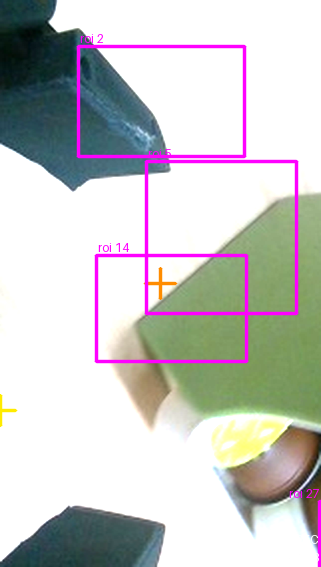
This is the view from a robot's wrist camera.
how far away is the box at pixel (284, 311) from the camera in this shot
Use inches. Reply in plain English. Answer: The box at pixel (284, 311) sits 5.8 in from the camera.
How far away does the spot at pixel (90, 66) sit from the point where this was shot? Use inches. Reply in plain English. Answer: In camera coordinates, the spot at pixel (90, 66) has a depth of 2.8 in.
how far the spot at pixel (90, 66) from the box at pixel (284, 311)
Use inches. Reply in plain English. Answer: The straight-line distance between the spot at pixel (90, 66) and the box at pixel (284, 311) is 4.0 in.
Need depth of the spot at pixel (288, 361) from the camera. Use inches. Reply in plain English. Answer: The spot at pixel (288, 361) appears at a camera distance of 4.9 in.
